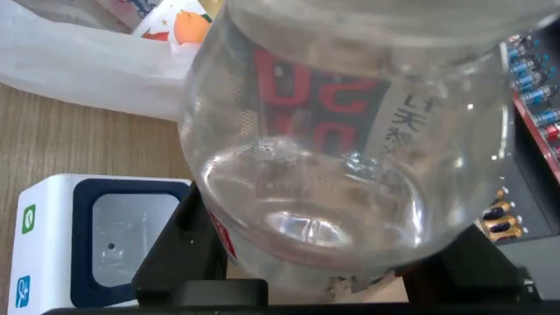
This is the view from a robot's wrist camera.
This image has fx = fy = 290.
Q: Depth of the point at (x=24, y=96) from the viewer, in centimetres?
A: 22.9 cm
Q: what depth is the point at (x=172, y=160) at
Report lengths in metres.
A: 0.309 m
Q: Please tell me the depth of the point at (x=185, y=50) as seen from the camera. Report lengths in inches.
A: 11.4 in
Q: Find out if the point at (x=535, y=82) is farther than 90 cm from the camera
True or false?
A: True
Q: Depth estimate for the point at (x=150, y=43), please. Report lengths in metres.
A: 0.276 m
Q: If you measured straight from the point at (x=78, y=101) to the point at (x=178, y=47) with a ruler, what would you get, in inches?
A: 4.2 in
